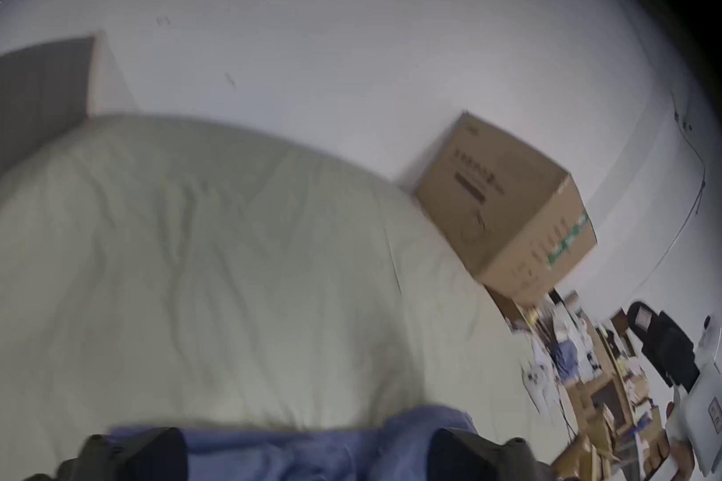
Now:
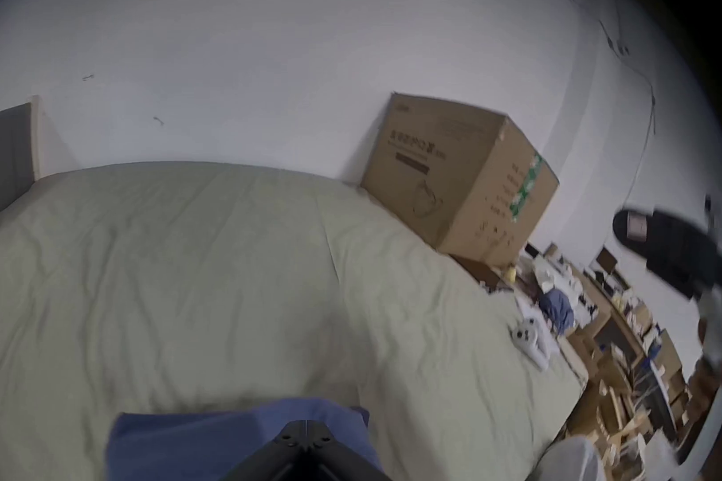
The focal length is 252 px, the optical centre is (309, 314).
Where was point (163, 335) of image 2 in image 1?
[256, 321]
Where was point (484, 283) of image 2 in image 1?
[509, 320]
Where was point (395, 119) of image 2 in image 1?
[461, 138]
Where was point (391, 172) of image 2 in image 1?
[448, 190]
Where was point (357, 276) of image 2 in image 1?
[414, 294]
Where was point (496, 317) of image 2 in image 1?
[515, 356]
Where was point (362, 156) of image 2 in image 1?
[422, 165]
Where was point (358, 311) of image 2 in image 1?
[414, 328]
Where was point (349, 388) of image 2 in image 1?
[405, 396]
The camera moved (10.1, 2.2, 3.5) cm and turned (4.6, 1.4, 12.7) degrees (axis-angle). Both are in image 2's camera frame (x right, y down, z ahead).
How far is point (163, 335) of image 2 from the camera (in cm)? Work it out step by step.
Match in image 1: (256, 321)
Lens distortion: too large to triangulate
Depth by eye ≈ 25.4 cm
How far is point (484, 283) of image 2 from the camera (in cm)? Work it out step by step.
Match in image 1: (509, 320)
Lens distortion: too large to triangulate
Depth by eye ≈ 65.5 cm
